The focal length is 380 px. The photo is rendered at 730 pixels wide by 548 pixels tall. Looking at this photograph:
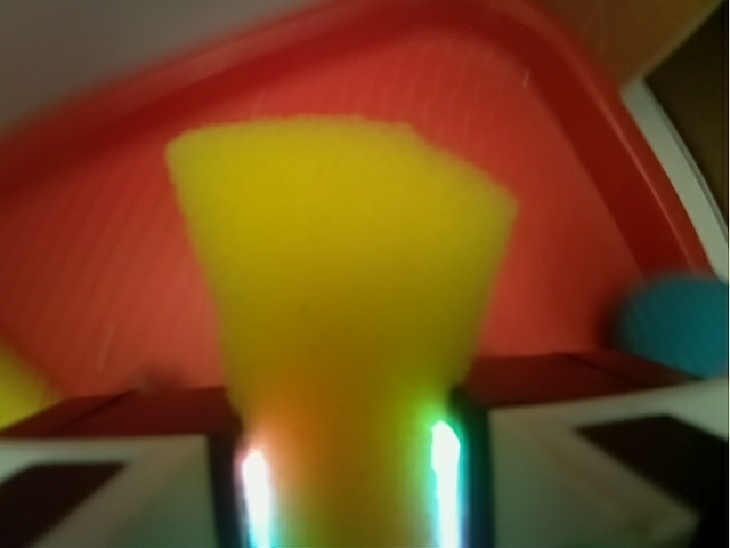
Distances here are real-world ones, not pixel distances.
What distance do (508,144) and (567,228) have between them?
39 millimetres

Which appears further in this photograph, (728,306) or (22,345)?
(22,345)

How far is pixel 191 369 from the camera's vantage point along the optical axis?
12.9cm

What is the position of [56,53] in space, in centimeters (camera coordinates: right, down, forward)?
(-10.7, -8.3, 12.5)

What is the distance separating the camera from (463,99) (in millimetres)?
144

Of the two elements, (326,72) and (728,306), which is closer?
(728,306)

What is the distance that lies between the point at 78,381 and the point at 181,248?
0.196ft

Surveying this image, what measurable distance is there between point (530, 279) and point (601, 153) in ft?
0.181

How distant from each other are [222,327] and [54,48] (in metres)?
0.121

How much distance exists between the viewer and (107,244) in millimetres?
134

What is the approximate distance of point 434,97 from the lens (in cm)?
14.4

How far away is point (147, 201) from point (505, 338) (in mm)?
140

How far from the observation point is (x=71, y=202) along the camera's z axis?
135mm

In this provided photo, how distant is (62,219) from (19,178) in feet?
0.069

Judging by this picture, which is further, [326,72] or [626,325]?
[326,72]

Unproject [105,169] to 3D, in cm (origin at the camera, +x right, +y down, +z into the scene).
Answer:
(-9.1, -4.1, 13.7)

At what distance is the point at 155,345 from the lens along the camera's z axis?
0.130 meters

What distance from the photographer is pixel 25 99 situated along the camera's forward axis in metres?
0.124

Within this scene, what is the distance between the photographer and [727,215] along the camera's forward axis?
14.9cm

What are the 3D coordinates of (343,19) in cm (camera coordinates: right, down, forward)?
(-0.1, -9.5, 13.3)

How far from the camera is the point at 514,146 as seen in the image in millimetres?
143
